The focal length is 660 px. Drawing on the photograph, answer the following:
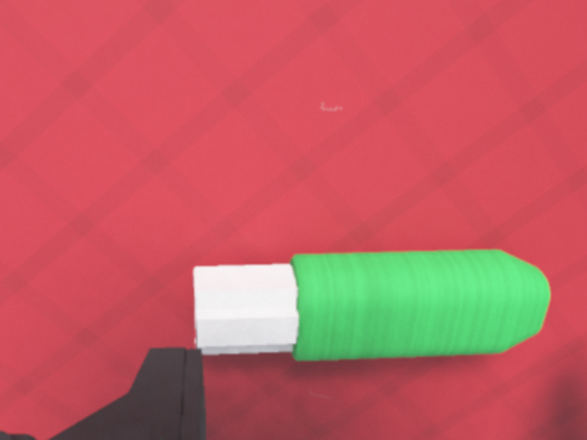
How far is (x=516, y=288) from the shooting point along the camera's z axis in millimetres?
100

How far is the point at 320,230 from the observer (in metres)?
0.10

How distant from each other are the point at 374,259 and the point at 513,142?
2.7 cm

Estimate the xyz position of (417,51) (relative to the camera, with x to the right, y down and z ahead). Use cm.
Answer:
(1.7, -2.3, 9.2)

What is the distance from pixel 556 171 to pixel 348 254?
3.4 centimetres

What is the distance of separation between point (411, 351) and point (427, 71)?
4.1 cm

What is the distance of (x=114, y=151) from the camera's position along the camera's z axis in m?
0.09

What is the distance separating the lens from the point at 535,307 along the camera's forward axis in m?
0.10

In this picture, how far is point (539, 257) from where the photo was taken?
0.368ft

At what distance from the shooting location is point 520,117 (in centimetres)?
9.9

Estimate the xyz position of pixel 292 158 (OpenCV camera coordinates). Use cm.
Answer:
(0.0, -0.9, 9.7)

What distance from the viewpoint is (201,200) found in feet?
0.32

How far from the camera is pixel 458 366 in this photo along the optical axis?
12.2 cm
